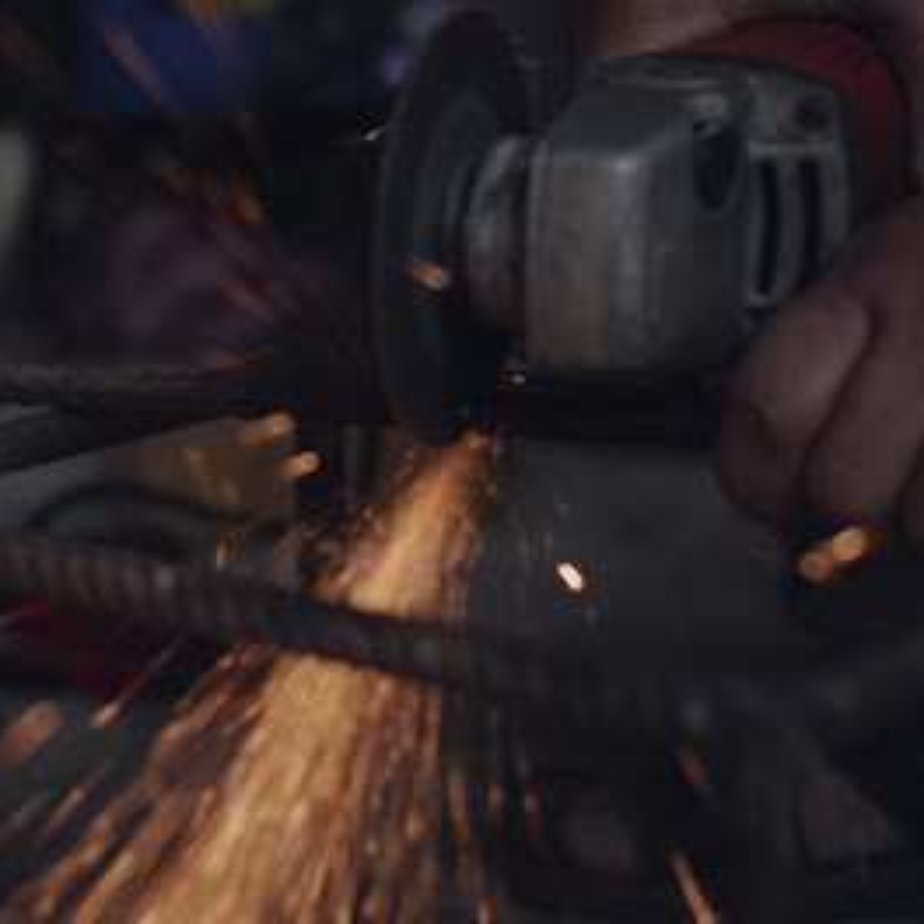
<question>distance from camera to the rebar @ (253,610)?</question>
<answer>The rebar @ (253,610) sits about 64.4 cm away.</answer>
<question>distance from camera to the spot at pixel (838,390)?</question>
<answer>The spot at pixel (838,390) sits about 70.7 cm away.</answer>
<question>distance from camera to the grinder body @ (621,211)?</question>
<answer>The grinder body @ (621,211) sits about 71.9 cm away.</answer>
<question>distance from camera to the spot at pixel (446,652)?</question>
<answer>The spot at pixel (446,652) sits about 61.8 cm away.</answer>
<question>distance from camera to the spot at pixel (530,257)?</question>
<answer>The spot at pixel (530,257) sits about 73.4 cm away.</answer>
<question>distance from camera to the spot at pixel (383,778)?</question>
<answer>The spot at pixel (383,778) sits about 98.1 cm away.</answer>
